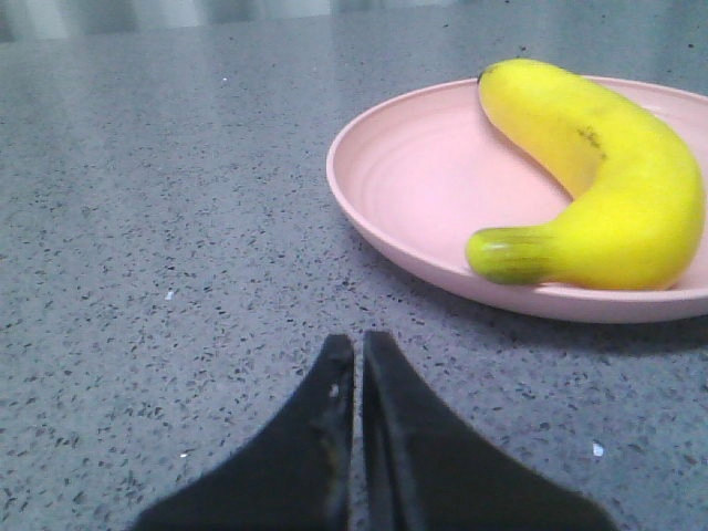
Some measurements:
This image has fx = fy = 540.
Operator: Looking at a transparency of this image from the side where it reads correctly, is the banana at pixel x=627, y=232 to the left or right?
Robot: Right
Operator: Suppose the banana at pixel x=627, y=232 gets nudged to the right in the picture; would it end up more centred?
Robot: No
